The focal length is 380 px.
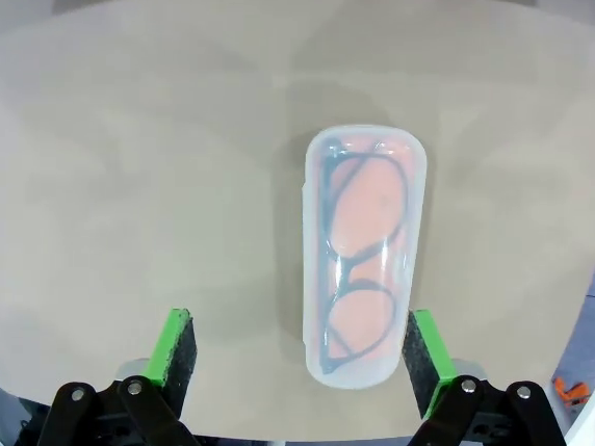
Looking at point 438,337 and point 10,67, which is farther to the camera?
point 10,67

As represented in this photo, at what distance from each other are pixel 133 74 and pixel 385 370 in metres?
0.251

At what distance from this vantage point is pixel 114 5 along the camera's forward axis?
17.2 cm

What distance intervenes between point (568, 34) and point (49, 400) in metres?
0.543

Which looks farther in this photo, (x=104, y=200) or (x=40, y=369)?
(x=40, y=369)

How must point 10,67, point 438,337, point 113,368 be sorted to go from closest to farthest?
1. point 438,337
2. point 10,67
3. point 113,368

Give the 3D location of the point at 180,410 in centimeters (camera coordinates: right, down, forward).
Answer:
(-3.7, 5.9, 10.5)

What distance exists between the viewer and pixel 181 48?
18.2 centimetres

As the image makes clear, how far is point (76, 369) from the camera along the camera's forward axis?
0.281 meters

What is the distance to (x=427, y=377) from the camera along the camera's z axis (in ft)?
0.352

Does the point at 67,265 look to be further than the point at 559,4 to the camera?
Yes

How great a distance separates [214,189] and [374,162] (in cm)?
9.2

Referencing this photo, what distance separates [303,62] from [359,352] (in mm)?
187

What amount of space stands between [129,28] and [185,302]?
176 mm

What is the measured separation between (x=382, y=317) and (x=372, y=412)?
0.102 m

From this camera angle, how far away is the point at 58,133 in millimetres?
202

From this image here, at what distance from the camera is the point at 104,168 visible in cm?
21.0

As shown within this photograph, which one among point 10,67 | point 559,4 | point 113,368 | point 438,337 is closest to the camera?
point 438,337

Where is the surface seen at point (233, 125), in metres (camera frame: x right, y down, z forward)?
(-0.035, -0.053, 0.198)

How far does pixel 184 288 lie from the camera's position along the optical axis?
9.42 inches

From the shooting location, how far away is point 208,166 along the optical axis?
0.207 metres

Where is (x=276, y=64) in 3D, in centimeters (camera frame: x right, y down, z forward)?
(-1.1, -8.3, 18.5)

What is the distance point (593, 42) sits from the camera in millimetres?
162
